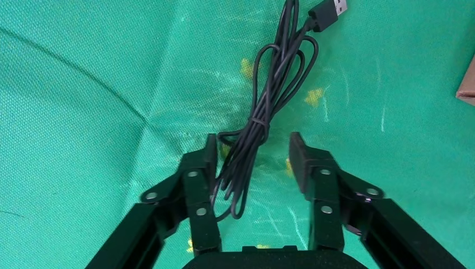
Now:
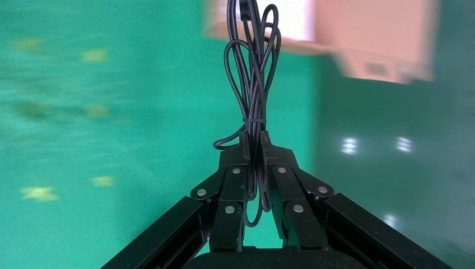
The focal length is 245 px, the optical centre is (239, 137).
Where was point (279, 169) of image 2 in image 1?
on the gripper
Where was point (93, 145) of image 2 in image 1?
[268, 204]
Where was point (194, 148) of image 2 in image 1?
hidden
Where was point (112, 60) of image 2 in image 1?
[328, 104]
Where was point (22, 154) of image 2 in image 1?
hidden
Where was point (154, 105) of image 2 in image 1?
[349, 168]
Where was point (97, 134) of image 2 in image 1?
[276, 191]
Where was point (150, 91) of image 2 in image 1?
[353, 150]
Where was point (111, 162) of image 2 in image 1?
[278, 228]
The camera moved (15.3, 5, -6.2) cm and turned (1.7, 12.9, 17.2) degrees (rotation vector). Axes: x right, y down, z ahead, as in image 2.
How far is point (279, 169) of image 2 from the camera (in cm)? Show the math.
In image 1: it moves with the camera, so can't triangulate
Depth ≈ 11.5 cm
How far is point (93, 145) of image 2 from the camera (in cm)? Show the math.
In image 1: (268, 204)
Lens distortion: small
Corrected for the turn = (268, 204) rotated by (-1.7, -12.9, -17.2) degrees = (233, 208)
Parallax in x = 233 - 93 = 140 px
Pixels from centre = 233 - 239 = -6 px
Depth = (focal length * move right - pixels from centre * move ahead) / parallax = (245 * 15.3 - (-6) * (-6.2)) / 140 = (3748.5 - 37.2) / 140 = 3711.3 / 140 = 26.5 cm
